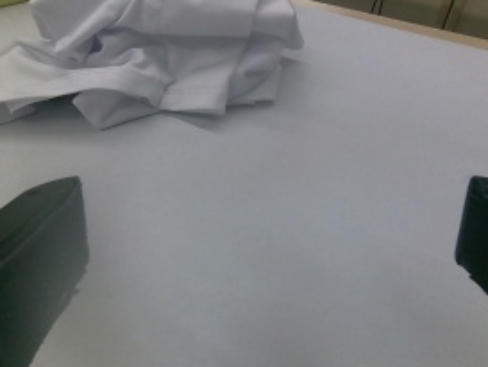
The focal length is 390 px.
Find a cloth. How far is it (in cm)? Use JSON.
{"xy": [152, 34], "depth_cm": 24.7}
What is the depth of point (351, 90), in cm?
28.7
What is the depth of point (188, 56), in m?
0.252
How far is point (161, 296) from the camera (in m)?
0.149
